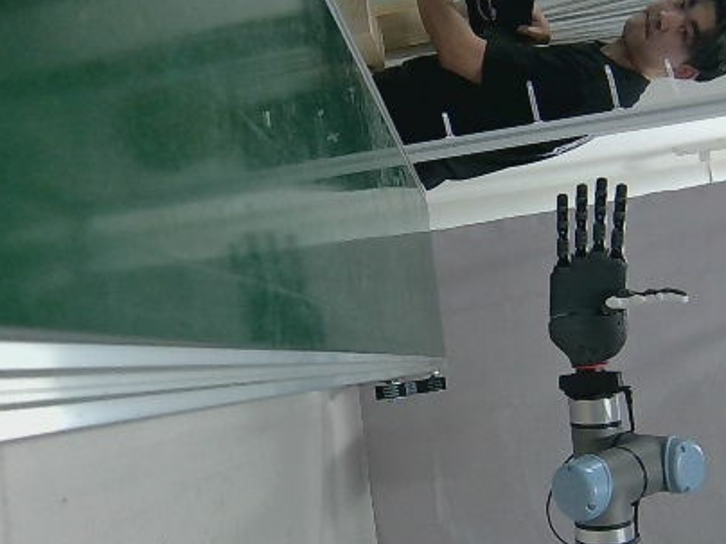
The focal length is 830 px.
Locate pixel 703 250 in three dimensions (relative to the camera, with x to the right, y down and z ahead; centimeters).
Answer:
(63.6, -4.0, 155.4)

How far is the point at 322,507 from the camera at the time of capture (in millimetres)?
1222

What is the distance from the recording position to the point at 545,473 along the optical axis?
156.8 centimetres

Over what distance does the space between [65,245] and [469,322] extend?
147.7 centimetres

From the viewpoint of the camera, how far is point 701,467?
1.132m

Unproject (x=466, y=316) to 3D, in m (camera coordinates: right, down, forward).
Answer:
(0.203, 0.089, 1.626)

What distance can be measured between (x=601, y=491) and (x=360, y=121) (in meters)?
0.624

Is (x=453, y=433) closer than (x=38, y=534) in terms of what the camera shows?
No

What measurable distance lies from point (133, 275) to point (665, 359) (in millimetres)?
1488

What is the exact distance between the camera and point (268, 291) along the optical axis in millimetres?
332

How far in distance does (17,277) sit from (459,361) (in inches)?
58.93

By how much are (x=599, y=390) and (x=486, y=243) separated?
1.650 ft

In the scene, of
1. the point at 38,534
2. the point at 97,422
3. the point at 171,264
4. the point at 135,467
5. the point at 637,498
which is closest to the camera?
the point at 97,422

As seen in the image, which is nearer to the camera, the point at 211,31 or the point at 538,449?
the point at 211,31

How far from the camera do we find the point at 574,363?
1238 mm

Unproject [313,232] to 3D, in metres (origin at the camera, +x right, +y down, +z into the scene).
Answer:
(-0.026, -0.021, 0.443)

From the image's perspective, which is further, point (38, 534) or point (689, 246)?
point (689, 246)

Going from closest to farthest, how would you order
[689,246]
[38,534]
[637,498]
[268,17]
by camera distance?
[268,17] → [38,534] → [637,498] → [689,246]

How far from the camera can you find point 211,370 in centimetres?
25.4

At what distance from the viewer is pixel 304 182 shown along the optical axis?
1.413 ft

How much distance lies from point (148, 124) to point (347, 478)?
1260 millimetres

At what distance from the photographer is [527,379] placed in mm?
1593

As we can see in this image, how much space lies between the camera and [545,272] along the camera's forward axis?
5.274 feet
